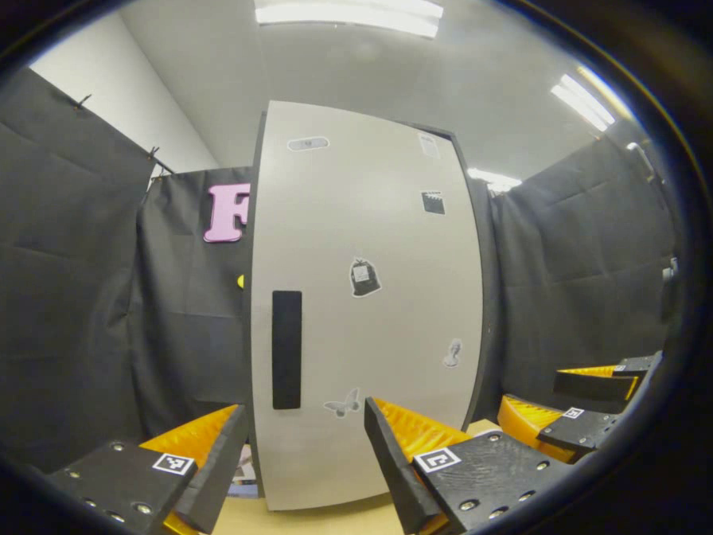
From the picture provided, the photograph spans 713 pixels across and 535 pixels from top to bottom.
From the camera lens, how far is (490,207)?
1.21 m

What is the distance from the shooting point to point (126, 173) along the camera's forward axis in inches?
29.60

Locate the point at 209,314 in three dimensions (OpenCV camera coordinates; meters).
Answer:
(-0.575, 0.215, 0.871)

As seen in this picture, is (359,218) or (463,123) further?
(463,123)

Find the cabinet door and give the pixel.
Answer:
(371,299)

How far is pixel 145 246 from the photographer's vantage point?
83.8 centimetres

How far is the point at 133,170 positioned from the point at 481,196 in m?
1.80

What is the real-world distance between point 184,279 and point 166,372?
47.0cm

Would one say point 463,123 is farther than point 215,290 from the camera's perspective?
Yes

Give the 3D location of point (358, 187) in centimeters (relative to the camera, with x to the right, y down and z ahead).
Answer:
(0.7, -13.8, 37.2)

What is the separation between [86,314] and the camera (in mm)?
506

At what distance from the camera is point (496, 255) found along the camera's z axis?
110.8 centimetres

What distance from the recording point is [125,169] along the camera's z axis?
0.73 meters

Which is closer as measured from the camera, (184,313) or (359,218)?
(359,218)

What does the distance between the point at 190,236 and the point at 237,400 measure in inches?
33.21

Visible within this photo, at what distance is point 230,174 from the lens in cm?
111.3

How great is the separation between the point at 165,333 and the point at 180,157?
1.88m

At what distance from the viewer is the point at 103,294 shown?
24.22 inches
